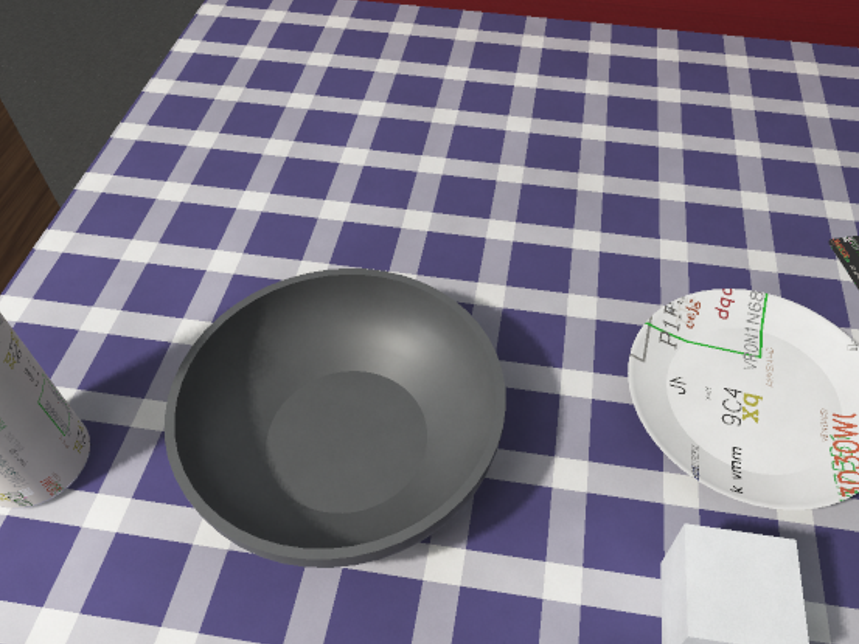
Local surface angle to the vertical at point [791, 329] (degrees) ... 70
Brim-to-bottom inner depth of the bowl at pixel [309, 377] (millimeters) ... 42
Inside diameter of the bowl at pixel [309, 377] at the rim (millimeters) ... 149
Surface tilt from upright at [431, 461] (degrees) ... 64
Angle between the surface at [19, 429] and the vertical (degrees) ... 0
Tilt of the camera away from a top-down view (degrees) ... 38
